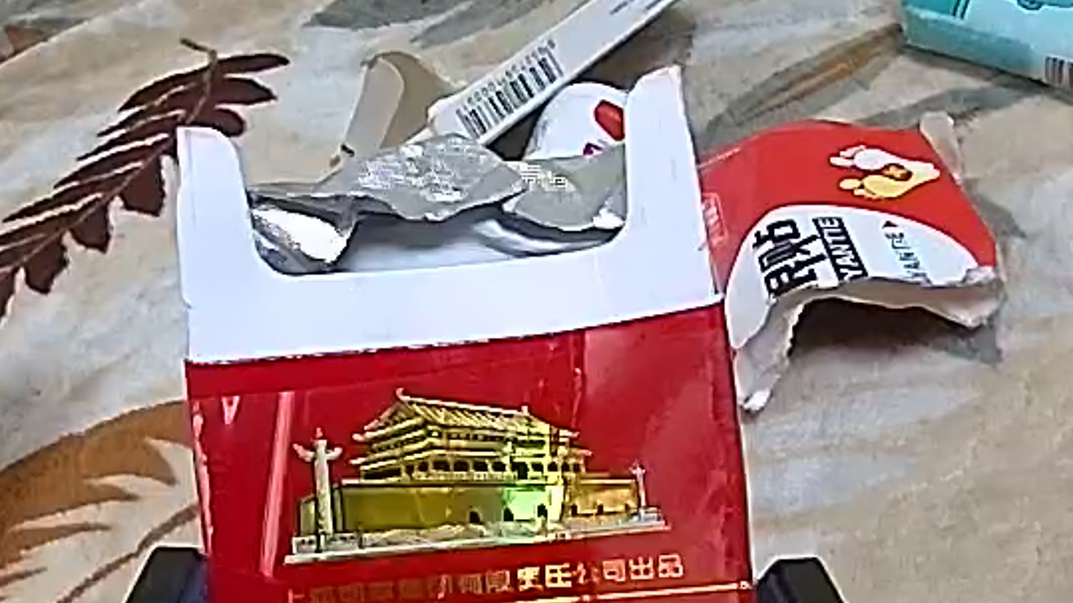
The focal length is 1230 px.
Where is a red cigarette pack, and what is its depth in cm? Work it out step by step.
Location: (480, 592)
Edges: (203, 550), (747, 492)
Size in pixels = sqrt((747 - 203)^2 + (550 - 492)^2) = 547 px
Actual size: about 5.2 cm
Depth = focal length * actual size / size in pixels = 1230 * 5.2 / 547 = 11.7 cm
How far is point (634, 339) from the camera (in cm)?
11.5
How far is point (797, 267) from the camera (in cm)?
24.2
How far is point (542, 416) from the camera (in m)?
0.11
